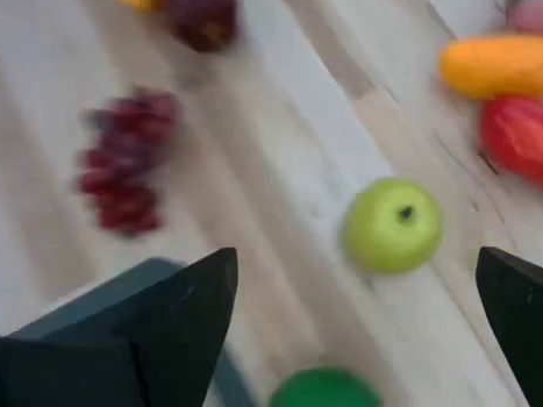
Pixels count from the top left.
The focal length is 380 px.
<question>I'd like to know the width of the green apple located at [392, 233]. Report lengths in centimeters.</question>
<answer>7.2</answer>
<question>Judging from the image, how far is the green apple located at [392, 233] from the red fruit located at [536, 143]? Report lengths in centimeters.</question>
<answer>14.4</answer>
